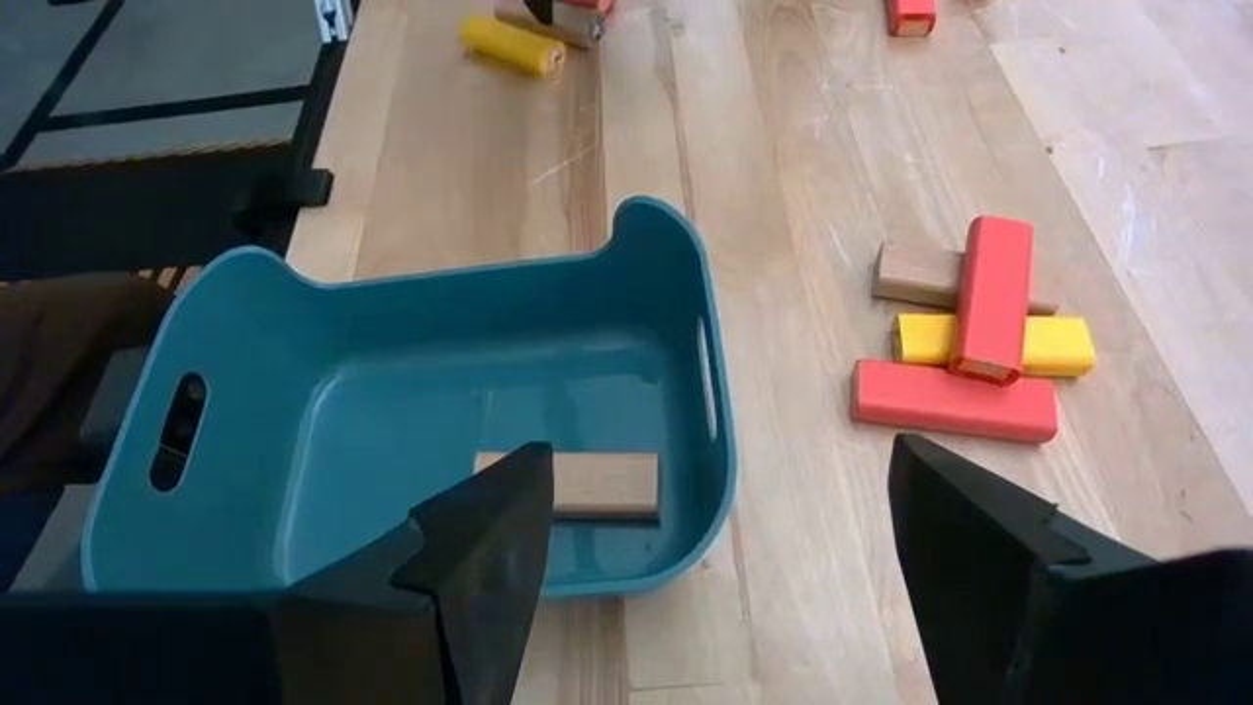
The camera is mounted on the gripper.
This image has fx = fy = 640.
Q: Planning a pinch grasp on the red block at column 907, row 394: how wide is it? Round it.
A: Around 2 centimeters across.
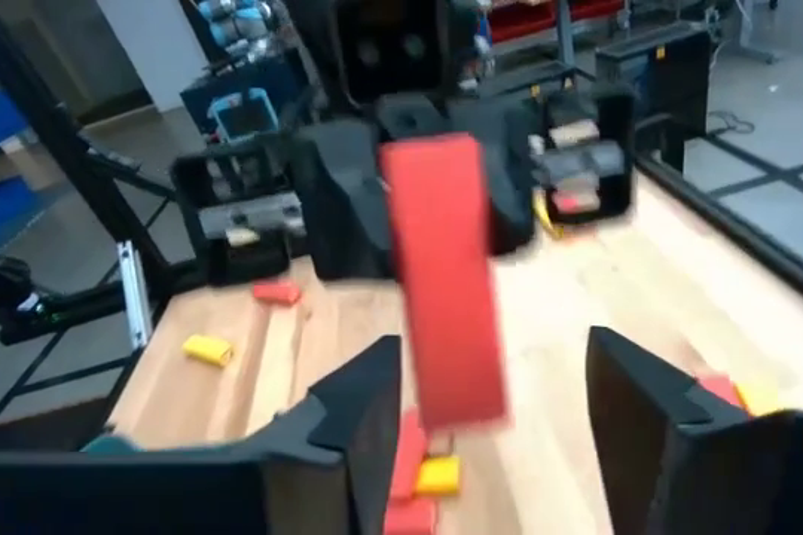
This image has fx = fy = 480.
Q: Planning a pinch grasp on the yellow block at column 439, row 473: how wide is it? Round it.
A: Around 3 centimeters across.
